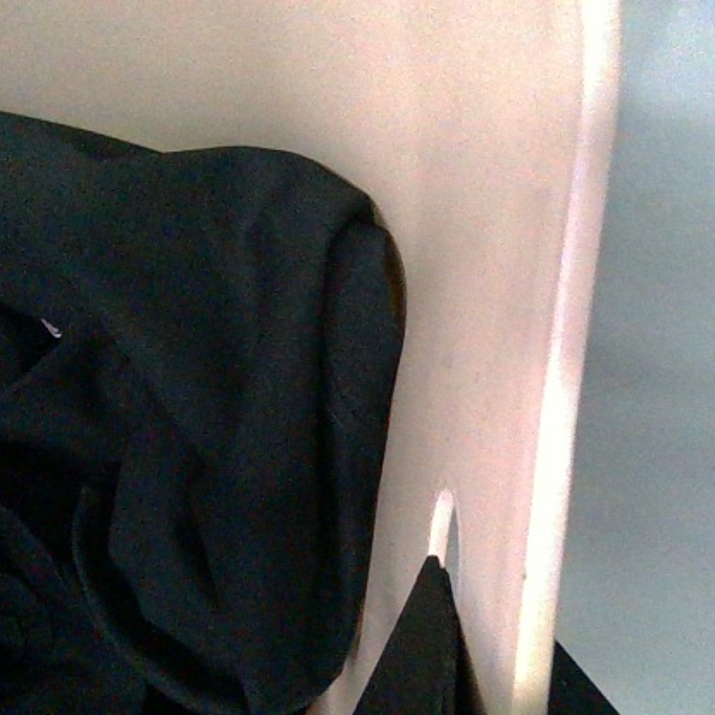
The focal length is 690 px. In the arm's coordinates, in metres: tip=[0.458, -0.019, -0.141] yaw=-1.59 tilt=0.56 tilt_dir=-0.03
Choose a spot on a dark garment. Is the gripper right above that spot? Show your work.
Dark garment: at (59, 486)
Where the gripper would land: (396, 488)
Error right in the picture ≈ -0.122 m
Error up in the picture ≈ 0.002 m
Picture right, in the arm's axes = (cos(yaw), sin(yaw)) = (cos(-1.59), sin(-1.59)) = (-0.019, -1.000)
Picture up, in the arm's axes = (-sin(yaw), cos(yaw)) = (1.000, -0.019)
Move = error right × picture right + error up × picture up = -0.122 × (-0.019, -1.000) + 0.002 × (1.000, -0.019) = (0.004, 0.122) m
New position = tip + move = (0.458, -0.019) + (0.004, 0.122) = (0.462, 0.103) m
Distance to move = √(0.004² + 0.122²) = 0.122 m
Lined up (within 0.02 m)? 0.122 ≥ 0.02, so no
